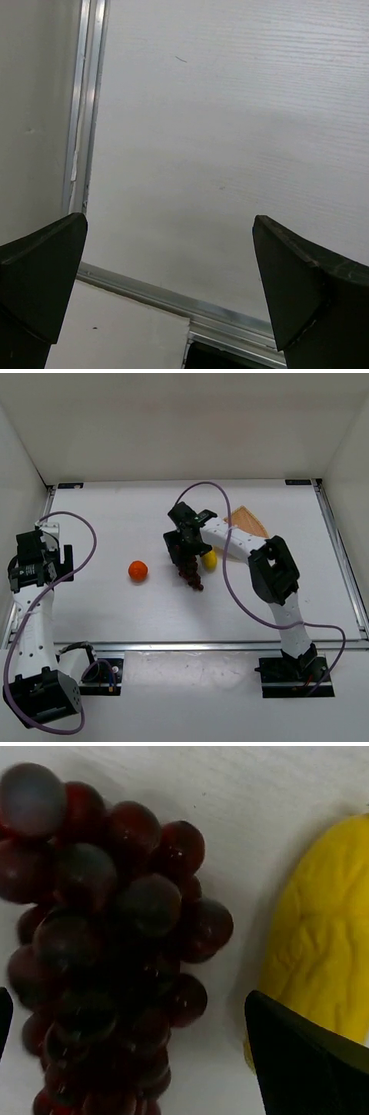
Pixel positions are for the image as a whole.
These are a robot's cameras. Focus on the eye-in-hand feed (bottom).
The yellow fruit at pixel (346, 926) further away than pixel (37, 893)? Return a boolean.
true
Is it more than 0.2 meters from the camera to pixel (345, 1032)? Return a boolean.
false
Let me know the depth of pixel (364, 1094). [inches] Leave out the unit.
2.8
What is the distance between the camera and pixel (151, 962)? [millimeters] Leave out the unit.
136
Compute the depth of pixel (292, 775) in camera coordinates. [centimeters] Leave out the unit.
15.3
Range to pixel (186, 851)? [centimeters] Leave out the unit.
13.2
